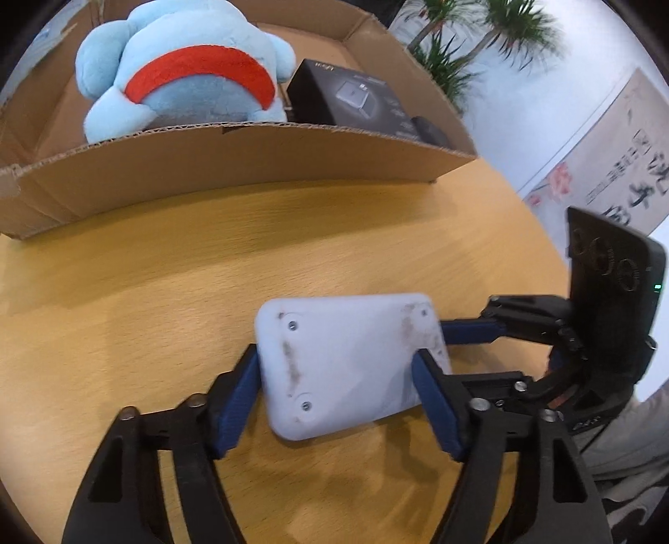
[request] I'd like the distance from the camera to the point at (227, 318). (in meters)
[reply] about 0.117 meters
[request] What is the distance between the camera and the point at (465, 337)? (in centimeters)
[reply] about 15.5 centimeters
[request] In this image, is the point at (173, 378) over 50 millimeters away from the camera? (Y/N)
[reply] Y
